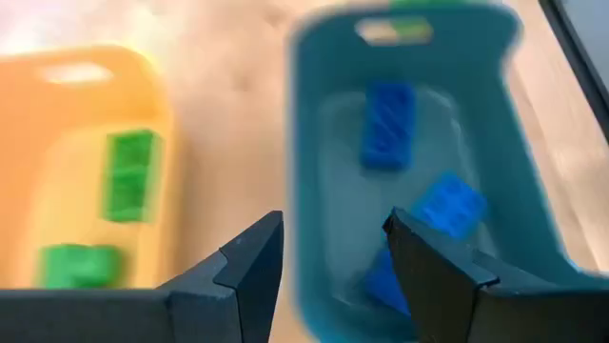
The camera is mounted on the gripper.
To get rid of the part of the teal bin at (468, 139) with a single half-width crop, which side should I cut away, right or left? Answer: right
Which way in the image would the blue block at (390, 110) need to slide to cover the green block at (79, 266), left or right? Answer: left
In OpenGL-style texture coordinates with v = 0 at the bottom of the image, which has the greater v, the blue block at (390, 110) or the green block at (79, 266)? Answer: the blue block
